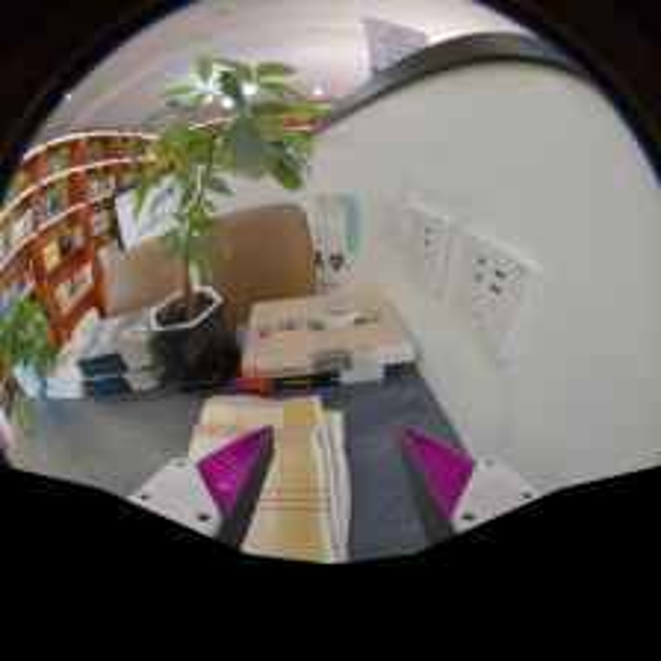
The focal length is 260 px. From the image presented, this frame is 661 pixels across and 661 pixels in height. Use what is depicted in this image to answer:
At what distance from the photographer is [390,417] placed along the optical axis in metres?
0.312

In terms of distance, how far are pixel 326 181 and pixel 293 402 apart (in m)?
0.729

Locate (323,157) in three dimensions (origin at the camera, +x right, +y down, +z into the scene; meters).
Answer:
(-0.026, -0.568, 0.717)

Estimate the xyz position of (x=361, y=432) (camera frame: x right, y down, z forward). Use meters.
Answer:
(0.037, 0.126, 0.299)

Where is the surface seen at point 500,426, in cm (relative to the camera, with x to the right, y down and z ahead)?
(16.3, 9.3, 19.6)

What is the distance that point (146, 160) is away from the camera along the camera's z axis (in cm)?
244.0

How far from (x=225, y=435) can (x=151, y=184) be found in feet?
1.048

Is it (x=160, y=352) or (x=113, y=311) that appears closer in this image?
(x=160, y=352)

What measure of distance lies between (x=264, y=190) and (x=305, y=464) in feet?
4.409

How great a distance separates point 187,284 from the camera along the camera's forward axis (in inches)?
12.26

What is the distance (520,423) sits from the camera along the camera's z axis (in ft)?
0.545

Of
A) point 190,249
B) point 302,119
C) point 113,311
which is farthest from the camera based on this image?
point 302,119

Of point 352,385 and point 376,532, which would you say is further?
point 352,385

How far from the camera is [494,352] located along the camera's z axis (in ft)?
0.642

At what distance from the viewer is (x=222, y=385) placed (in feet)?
1.205

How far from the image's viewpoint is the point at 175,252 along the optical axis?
21.1 centimetres

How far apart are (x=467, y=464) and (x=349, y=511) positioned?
181 mm

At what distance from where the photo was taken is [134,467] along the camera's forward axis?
0.235 meters

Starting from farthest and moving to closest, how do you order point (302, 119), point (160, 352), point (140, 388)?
1. point (302, 119)
2. point (140, 388)
3. point (160, 352)

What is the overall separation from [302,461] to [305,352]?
154mm

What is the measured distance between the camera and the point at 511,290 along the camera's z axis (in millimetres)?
162

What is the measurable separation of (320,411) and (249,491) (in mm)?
199

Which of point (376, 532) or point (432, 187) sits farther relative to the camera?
point (432, 187)
